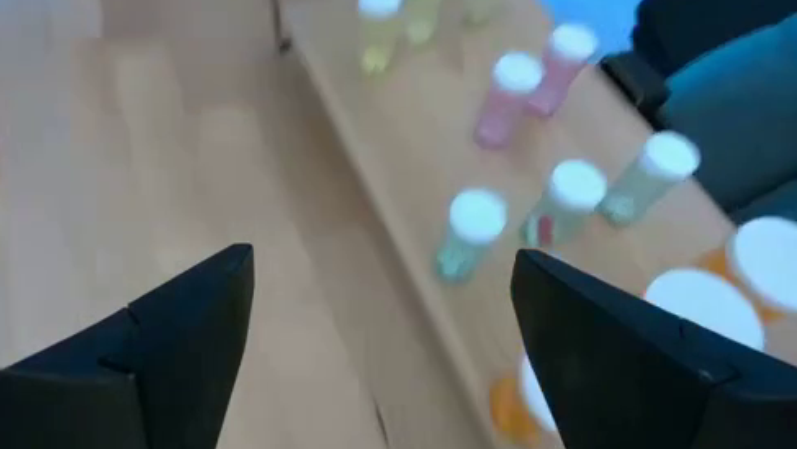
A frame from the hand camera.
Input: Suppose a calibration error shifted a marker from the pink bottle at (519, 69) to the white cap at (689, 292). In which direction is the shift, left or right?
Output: right
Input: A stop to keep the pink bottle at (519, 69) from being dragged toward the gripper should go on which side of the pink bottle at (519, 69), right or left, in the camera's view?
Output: left
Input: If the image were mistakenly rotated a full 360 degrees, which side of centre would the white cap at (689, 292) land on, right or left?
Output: right
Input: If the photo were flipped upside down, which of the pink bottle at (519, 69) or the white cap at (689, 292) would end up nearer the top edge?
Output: the white cap
